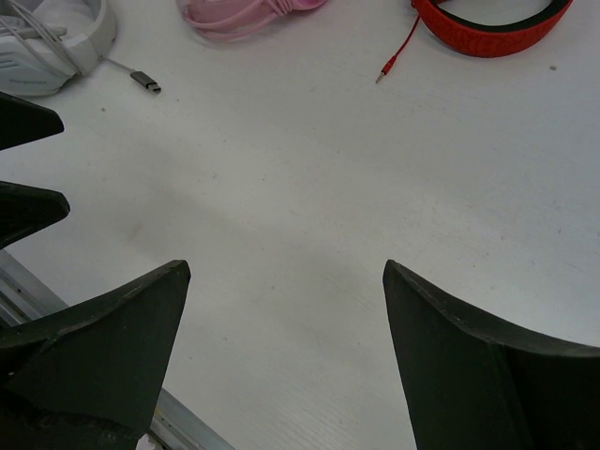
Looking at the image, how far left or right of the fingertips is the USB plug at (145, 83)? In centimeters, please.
left: 19.1 centimeters
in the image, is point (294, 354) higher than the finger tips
no
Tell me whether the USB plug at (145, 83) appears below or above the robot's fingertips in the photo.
above
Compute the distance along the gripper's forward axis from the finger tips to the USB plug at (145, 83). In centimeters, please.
35.0 centimeters
